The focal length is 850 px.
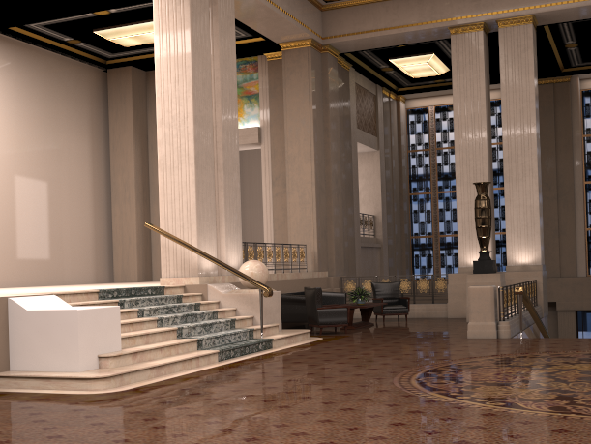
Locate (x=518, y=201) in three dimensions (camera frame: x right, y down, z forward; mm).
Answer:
(4737, -421, 18363)

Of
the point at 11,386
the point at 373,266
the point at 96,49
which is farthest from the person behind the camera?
the point at 373,266

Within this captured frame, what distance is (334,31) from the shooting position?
19850 millimetres

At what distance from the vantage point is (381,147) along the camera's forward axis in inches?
972

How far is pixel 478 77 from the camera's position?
18779 mm

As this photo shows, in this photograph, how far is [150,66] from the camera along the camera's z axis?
70.0 feet

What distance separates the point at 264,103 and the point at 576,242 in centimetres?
1003

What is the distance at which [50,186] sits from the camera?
19360 millimetres

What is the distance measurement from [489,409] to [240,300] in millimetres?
7138

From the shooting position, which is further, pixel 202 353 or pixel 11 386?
pixel 202 353

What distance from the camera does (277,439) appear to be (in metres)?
5.79

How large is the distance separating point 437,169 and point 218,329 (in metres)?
15.5

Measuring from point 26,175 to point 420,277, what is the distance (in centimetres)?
1289

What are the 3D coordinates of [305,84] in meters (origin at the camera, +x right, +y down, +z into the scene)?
(0.21, -3.10, 19.49)

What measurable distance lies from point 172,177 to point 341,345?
13.2 feet

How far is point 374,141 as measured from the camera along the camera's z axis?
24.2m

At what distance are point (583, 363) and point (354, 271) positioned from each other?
12.0 meters

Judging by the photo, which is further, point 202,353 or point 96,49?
point 96,49

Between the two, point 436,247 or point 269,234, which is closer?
point 269,234

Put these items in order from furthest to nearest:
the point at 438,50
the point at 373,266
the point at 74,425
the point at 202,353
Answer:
the point at 373,266
the point at 438,50
the point at 202,353
the point at 74,425

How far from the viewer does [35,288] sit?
15203 millimetres

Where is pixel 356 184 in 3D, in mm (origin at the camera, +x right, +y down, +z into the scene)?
(1572, -969, 22235)

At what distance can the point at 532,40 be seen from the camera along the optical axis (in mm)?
18410
